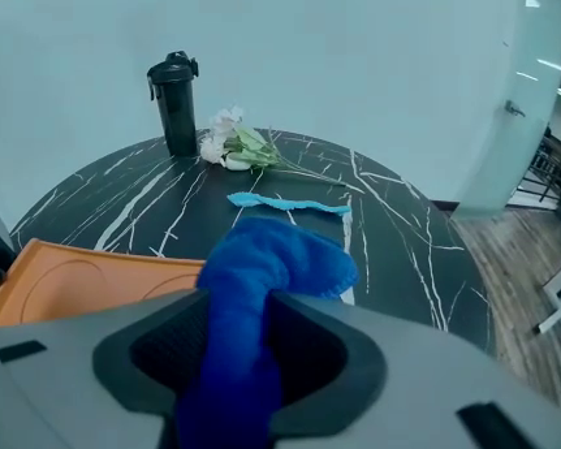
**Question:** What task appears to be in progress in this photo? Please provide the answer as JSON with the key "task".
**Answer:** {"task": "holding or moving a blue cloth above a round table"}

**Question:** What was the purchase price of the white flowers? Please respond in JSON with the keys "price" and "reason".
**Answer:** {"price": null, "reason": "The price cannot be determined from the photo."}

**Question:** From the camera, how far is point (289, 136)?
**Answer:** 0.523 m

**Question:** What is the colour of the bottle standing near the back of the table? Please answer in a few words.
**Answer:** Black

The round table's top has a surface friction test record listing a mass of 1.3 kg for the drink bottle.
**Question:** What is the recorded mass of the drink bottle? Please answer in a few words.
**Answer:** 1.3 kg

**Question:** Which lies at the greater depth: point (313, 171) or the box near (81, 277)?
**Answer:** Point (313, 171)

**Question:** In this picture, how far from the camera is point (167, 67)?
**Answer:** 0.255 m

